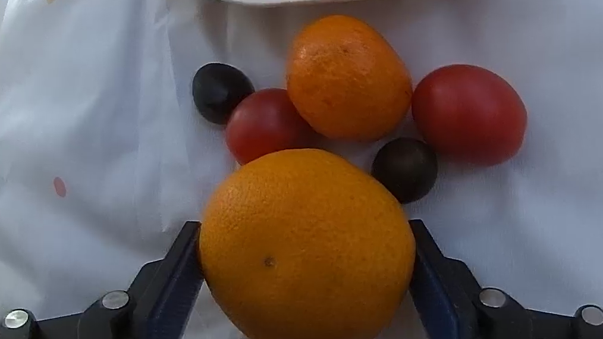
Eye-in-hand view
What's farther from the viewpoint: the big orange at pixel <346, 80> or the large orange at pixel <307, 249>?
big orange
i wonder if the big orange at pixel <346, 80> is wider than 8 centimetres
No
